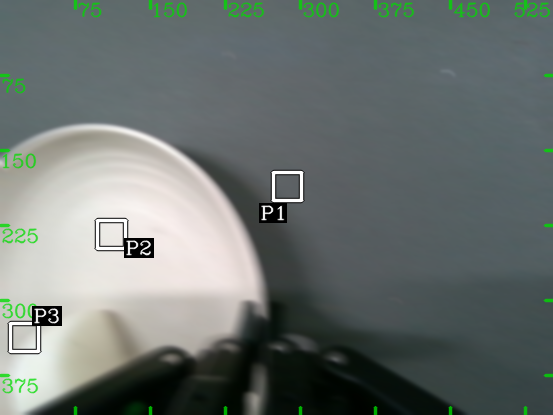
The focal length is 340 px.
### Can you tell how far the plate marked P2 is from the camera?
About 0.184 m.

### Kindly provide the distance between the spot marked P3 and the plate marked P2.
Close to 0.086 m.

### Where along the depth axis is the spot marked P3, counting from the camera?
Depth: 0.196 m.

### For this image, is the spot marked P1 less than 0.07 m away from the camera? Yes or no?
no

